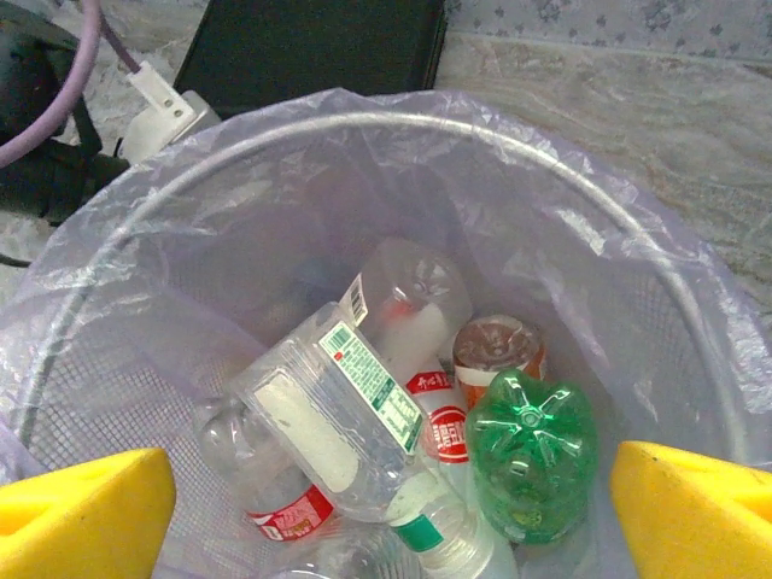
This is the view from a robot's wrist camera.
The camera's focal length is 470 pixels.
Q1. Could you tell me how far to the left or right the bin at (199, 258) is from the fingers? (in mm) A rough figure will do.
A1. Maybe 91 mm left.

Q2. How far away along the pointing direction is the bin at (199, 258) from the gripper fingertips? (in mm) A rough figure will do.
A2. Approx. 142 mm.

